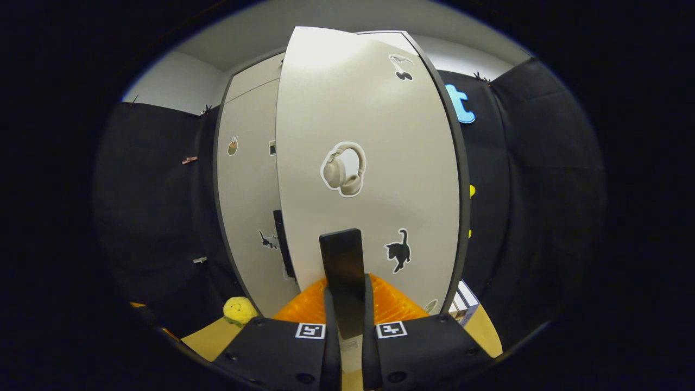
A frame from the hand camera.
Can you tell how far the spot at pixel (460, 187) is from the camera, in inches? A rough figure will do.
approx. 8 in
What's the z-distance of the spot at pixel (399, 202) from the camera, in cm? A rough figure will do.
approx. 17 cm
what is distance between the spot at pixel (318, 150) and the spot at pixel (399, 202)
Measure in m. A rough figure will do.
approx. 0.10 m
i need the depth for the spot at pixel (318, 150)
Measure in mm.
approx. 142 mm
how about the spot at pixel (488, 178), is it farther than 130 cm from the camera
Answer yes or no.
no
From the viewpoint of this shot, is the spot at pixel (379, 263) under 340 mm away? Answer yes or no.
yes
